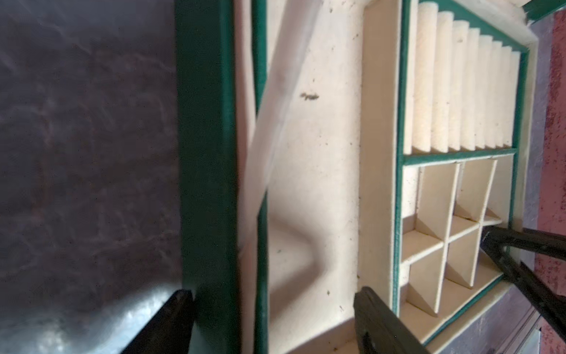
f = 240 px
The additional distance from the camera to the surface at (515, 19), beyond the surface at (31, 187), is 6.3 centimetres.
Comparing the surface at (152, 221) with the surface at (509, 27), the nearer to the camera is the surface at (152, 221).
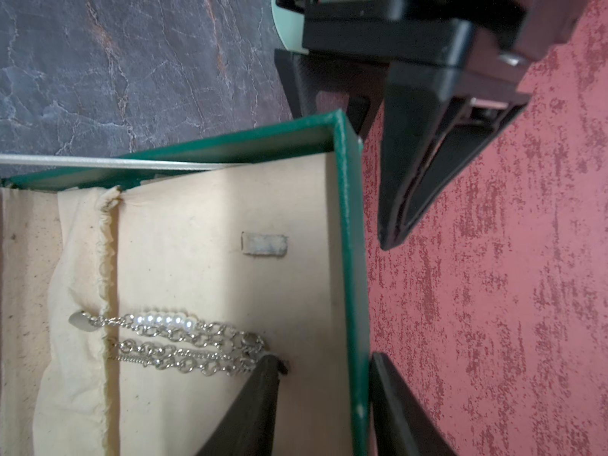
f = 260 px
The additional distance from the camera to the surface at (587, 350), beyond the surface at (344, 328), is 17.8 centimetres.
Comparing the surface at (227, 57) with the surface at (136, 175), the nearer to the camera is the surface at (136, 175).
